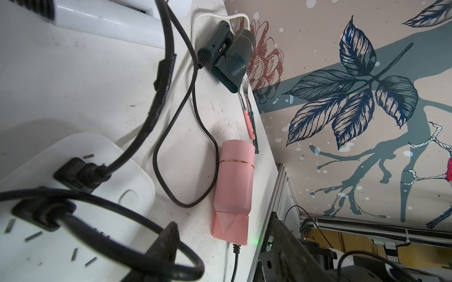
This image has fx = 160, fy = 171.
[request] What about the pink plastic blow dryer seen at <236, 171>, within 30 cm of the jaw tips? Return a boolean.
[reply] true
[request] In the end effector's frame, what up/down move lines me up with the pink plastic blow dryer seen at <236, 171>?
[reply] 8.2 cm down
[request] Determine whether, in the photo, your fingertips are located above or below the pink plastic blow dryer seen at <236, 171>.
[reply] below
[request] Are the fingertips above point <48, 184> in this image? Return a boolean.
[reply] false
